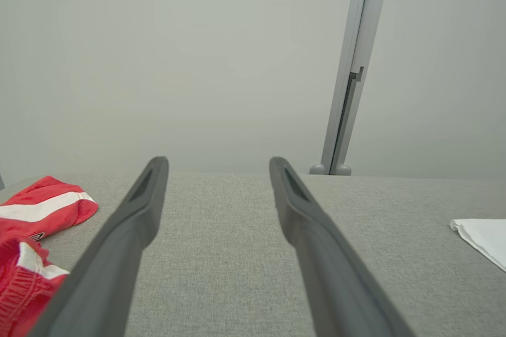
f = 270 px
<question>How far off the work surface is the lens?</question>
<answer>It's 20.2cm up.</answer>
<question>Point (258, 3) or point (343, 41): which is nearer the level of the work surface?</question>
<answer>Point (343, 41) is lower.</answer>
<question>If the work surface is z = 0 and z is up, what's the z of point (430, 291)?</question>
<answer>It's 0.0cm up.</answer>
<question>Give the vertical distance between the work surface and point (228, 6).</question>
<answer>Its height is 26.9cm.</answer>
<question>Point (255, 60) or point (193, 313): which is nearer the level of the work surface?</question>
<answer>Point (193, 313) is lower.</answer>
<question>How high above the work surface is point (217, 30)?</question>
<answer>It's 21.9cm up.</answer>
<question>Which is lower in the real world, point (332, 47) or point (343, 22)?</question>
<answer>Point (332, 47) is lower.</answer>
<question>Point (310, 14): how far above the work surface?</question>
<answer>It's 25.5cm up.</answer>
